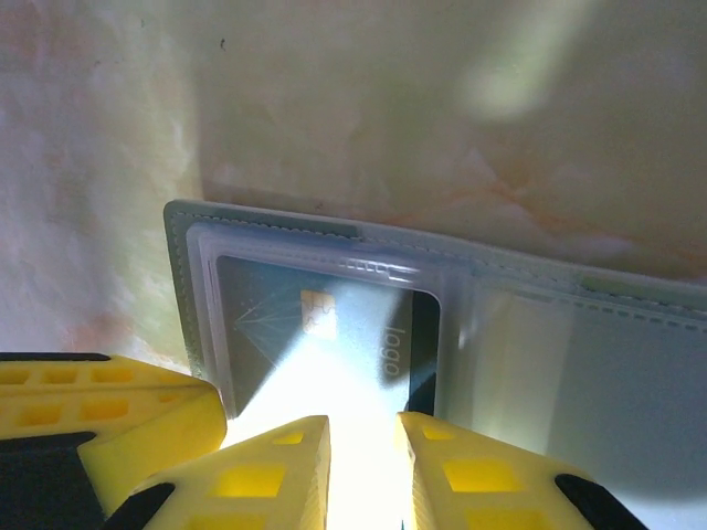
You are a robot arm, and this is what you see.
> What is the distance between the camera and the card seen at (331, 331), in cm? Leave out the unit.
9.3
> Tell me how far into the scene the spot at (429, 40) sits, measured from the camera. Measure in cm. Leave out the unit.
7.5
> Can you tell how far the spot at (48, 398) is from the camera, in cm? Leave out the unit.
9.9
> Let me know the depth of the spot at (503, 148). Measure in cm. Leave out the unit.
7.4
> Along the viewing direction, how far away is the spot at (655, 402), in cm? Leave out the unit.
7.4
